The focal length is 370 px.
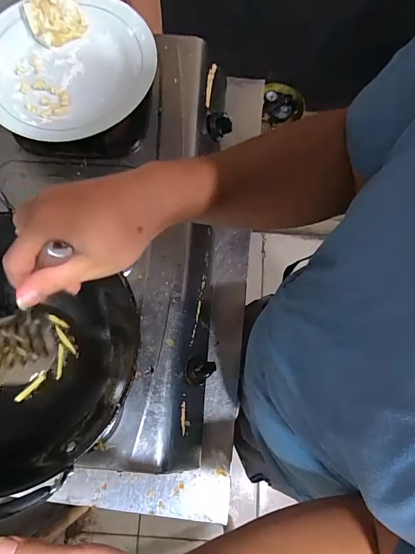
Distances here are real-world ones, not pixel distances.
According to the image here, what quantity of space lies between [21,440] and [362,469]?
386 millimetres

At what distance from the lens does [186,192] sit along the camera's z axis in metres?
0.295

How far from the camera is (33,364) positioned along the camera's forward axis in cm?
43.7

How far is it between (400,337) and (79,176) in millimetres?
514

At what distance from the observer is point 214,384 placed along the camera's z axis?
581mm

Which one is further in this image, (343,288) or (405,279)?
(343,288)

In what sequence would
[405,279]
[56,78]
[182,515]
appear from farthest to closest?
[56,78], [182,515], [405,279]

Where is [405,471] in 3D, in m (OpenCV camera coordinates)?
(0.115, 0.116, 0.200)

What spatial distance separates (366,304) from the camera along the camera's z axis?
24.8 centimetres

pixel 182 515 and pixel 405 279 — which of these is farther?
pixel 182 515

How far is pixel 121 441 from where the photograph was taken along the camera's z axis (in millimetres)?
436

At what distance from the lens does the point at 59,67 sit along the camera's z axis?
598mm

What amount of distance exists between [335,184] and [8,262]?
27.6 cm

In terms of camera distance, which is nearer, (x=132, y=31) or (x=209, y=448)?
(x=209, y=448)

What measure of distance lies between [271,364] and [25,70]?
0.556 metres

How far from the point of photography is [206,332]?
0.563m

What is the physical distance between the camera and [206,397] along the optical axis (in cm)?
57.0

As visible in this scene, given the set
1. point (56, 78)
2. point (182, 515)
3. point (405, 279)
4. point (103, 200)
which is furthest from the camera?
point (56, 78)

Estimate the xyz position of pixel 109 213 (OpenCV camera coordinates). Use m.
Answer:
(-0.070, -0.040, 0.268)

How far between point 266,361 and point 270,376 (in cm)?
2.0

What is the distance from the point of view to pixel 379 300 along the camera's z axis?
0.238 metres

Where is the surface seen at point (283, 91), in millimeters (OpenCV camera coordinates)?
(234, -551, 1269)

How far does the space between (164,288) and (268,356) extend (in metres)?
0.193
